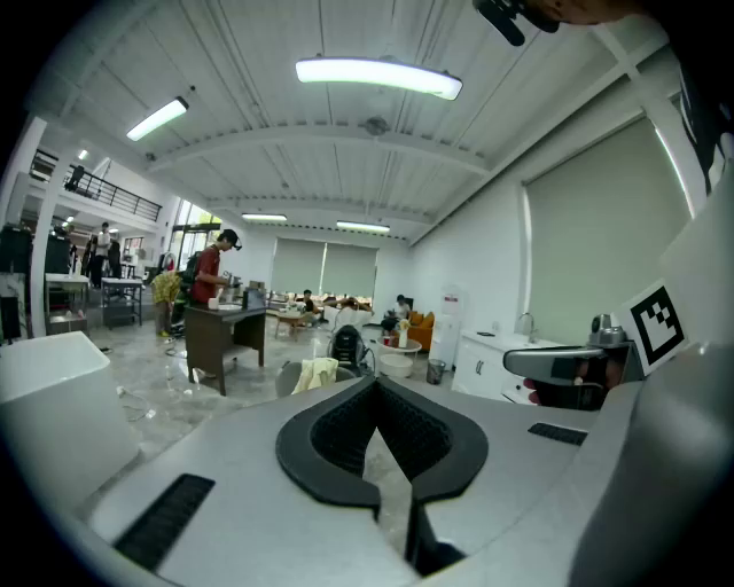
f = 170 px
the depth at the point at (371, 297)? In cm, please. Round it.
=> 471cm
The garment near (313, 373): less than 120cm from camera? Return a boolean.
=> True
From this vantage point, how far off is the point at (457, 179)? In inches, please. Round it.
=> 85in
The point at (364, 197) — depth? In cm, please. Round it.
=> 312cm
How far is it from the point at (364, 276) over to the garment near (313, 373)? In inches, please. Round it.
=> 166in
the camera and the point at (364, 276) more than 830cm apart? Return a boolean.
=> False
